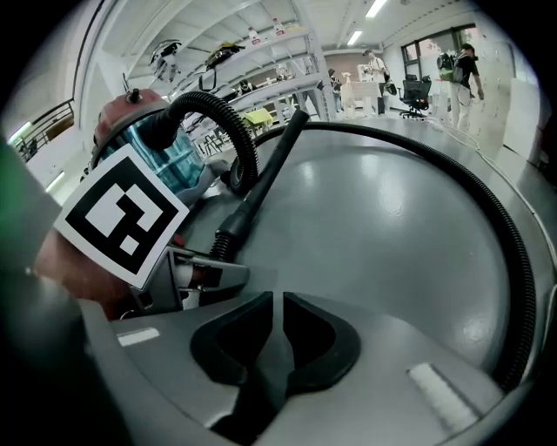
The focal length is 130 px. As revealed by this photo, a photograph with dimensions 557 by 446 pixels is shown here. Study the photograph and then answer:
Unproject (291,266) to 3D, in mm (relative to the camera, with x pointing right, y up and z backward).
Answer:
(19, -53, -172)

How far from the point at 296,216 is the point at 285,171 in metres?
0.208

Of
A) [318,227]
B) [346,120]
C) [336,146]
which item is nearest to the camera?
[318,227]

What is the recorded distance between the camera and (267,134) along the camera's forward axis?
487 mm

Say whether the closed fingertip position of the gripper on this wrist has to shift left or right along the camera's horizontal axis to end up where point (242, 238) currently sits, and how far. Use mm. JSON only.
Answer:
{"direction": "left", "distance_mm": 50}

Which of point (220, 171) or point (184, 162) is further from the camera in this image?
point (220, 171)

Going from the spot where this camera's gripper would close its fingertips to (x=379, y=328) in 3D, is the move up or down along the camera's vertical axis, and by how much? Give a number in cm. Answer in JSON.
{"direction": "down", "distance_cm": 4.6}

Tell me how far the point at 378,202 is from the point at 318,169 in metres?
0.185

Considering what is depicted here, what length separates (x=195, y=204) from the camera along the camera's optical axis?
461mm

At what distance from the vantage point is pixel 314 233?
0.646ft

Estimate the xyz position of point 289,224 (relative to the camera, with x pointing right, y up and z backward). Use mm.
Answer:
(21, 4, -226)

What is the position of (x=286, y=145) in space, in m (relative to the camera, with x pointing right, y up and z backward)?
(0.020, 0.168, -0.249)

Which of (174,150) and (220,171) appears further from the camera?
(220,171)

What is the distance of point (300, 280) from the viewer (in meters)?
0.154

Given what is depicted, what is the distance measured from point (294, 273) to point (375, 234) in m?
0.125

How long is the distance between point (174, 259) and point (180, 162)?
0.340 metres

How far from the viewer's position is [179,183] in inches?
12.01

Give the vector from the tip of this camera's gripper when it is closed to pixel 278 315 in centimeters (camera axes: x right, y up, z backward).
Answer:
(0.9, -4.7, -2.5)

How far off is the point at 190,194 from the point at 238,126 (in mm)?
240

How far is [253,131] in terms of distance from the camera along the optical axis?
3.146 m

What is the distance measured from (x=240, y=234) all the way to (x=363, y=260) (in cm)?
18.0

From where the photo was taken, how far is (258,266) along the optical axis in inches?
7.42

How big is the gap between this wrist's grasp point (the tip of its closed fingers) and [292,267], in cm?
6.9

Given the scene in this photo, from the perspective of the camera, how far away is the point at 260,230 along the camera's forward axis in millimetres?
239

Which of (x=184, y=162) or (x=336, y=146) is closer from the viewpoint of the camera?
(x=184, y=162)

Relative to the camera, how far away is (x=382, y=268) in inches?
5.01

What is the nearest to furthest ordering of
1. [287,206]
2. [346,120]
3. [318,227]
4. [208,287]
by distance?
[208,287]
[318,227]
[287,206]
[346,120]
